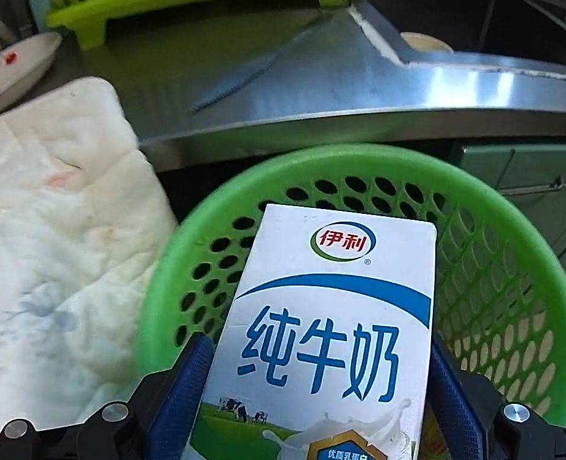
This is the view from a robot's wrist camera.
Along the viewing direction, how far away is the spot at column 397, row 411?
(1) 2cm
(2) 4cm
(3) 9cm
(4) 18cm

(3) 9cm

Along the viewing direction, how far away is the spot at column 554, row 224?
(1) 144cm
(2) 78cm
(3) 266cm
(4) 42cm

(4) 42cm

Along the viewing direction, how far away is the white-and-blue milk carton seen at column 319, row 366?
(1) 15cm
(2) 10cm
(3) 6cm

(2) 10cm

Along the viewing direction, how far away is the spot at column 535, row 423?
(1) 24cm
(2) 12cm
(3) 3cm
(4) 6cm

(4) 6cm

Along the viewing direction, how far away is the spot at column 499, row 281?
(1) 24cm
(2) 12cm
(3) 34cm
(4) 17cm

(1) 24cm

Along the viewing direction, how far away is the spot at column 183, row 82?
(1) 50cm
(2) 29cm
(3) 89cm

(2) 29cm

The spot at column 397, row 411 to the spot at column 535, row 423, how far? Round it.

4cm.

